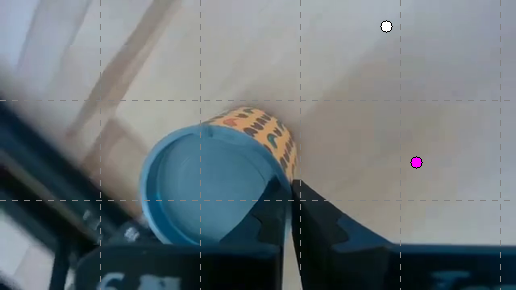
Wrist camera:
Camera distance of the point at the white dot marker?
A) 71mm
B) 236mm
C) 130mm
C) 130mm
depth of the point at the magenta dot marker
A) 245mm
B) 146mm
B) 146mm
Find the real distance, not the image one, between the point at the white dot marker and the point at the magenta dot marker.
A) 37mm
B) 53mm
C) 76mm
C) 76mm
